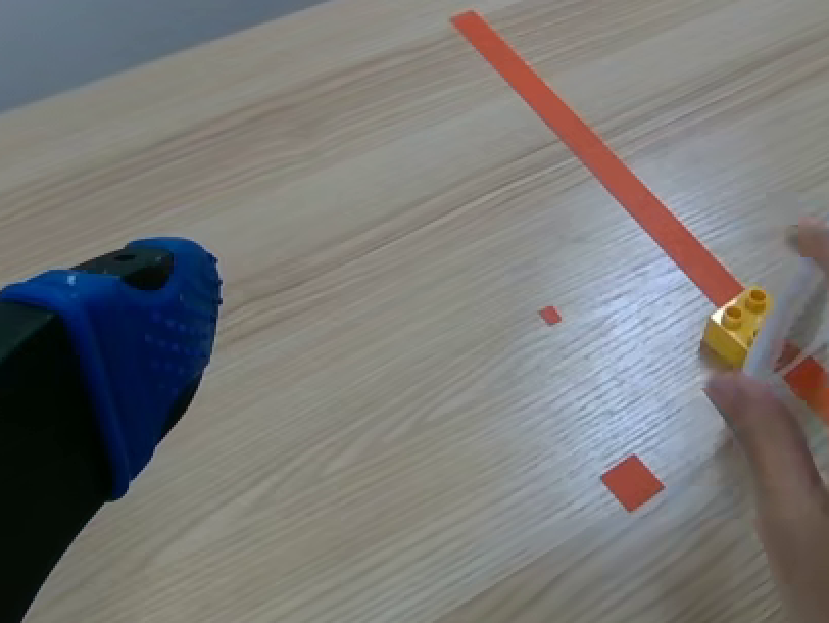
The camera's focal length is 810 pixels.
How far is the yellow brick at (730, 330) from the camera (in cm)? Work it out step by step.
Actual span ≈ 4.0 cm
Edges: (717, 358), (753, 285)
Span in pixels = √((753 - 717)² + (358 - 285)²) = 81 px
Depth = focal length · actual span / span in pixels = 810 · 4.0 / 81 = 40.0 cm
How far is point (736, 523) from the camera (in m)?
0.33
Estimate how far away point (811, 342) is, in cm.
37.6
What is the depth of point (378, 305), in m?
0.40
